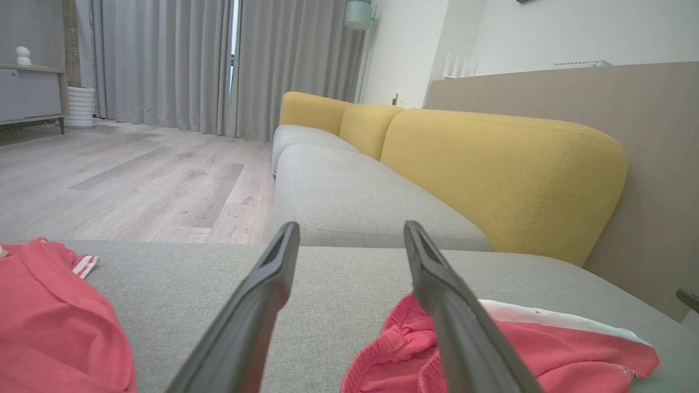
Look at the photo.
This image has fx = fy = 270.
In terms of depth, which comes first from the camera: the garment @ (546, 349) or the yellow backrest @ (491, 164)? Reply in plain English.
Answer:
Of the two, the garment @ (546, 349) and the yellow backrest @ (491, 164), the one nearest the camera is the garment.
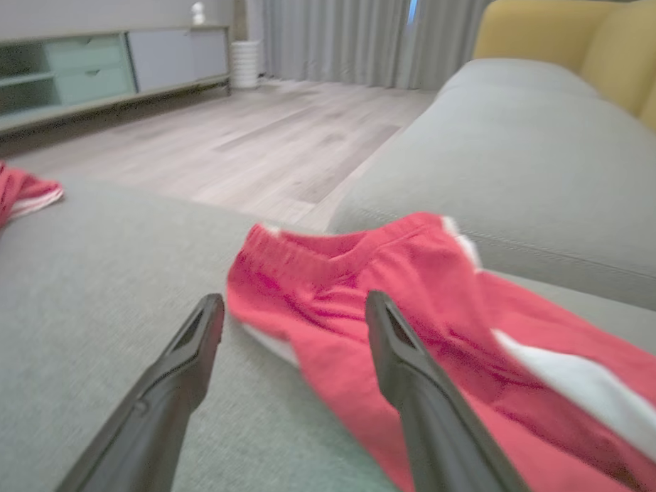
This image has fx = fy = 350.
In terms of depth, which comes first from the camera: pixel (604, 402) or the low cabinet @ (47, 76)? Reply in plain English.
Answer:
Of the two, pixel (604, 402) and the low cabinet @ (47, 76), the one nearest the camera is pixel (604, 402).
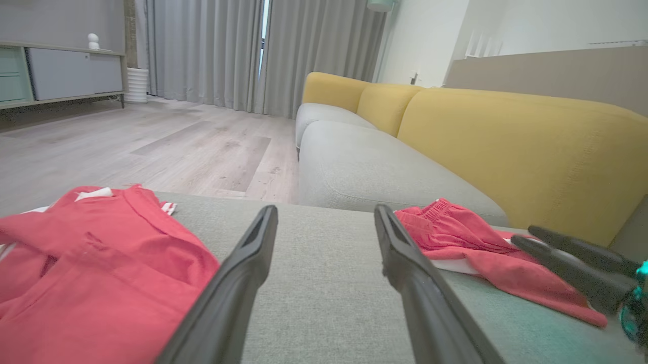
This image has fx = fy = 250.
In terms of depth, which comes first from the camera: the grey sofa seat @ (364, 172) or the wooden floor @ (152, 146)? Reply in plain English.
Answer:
Of the two, the grey sofa seat @ (364, 172) and the wooden floor @ (152, 146), the one nearest the camera is the grey sofa seat.
